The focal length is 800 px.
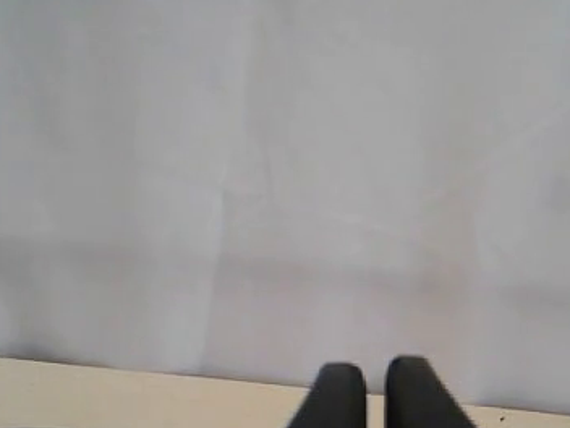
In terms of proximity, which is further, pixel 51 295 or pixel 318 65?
pixel 51 295

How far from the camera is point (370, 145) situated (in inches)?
26.04

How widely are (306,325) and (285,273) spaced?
5.2 centimetres

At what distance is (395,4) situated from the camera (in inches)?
24.77

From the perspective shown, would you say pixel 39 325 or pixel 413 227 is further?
pixel 39 325

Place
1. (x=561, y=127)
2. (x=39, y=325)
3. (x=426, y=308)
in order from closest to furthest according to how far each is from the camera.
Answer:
(x=561, y=127), (x=426, y=308), (x=39, y=325)

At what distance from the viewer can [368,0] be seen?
2.073ft

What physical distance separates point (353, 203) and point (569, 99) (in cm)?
19.4

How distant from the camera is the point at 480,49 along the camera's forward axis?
24.78 inches

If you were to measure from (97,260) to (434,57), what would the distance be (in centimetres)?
34.1

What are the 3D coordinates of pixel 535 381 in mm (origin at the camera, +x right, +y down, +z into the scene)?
(223, 149, 696)

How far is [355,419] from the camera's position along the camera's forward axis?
96 mm

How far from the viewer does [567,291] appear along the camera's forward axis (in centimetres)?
67.0

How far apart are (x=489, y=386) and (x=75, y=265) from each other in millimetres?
386

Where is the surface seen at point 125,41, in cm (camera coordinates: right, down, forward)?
(-12.9, -14.0, 66.7)

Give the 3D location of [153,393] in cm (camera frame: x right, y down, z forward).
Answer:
(-11.4, 15.6, 70.4)

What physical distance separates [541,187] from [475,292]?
0.351 feet

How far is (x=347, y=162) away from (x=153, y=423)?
0.871 ft

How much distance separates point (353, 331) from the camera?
706mm

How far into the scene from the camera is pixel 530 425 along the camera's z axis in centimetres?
67.8

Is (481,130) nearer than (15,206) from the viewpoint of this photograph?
Yes

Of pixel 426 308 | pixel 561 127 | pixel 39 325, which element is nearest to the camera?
pixel 561 127

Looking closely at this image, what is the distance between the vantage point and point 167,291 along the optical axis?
2.363 ft
